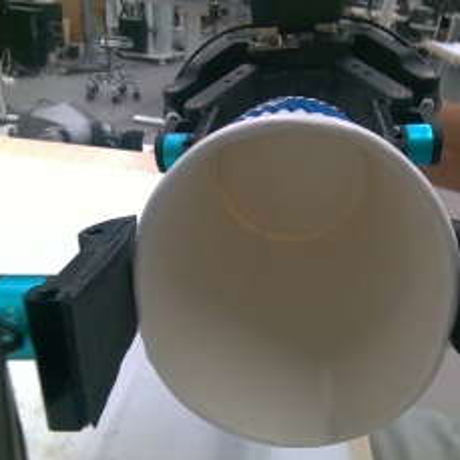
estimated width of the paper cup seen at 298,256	7.0cm
